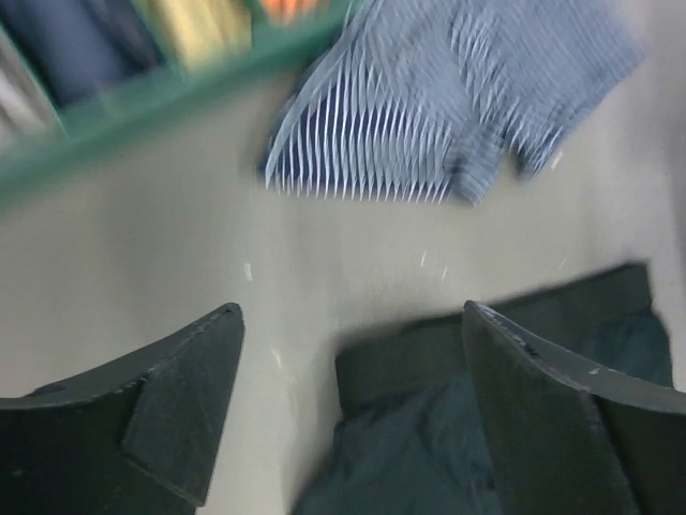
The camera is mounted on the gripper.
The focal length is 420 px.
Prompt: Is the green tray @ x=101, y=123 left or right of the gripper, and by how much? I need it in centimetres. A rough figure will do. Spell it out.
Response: eleven centimetres to the left

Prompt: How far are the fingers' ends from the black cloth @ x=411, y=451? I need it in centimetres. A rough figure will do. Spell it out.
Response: twenty-one centimetres

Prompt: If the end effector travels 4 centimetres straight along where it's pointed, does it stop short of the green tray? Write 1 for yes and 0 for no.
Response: 1

